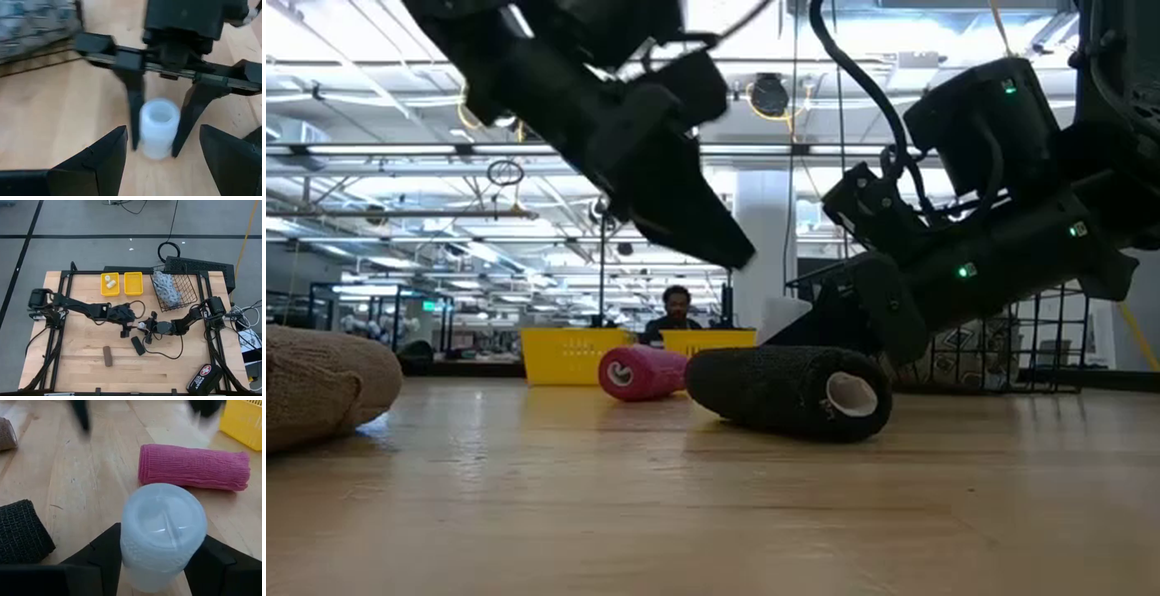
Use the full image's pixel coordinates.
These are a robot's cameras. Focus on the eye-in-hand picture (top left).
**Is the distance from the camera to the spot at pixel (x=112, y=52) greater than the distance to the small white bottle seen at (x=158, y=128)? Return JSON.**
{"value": true}

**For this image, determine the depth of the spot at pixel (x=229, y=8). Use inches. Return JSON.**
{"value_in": 4.2}

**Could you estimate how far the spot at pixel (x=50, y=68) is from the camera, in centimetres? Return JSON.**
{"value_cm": 26.4}

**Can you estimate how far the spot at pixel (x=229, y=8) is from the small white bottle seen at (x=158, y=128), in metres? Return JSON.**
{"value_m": 0.094}

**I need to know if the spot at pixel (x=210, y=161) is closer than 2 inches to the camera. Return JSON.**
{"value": false}

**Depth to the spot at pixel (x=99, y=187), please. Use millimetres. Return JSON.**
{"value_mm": 62}

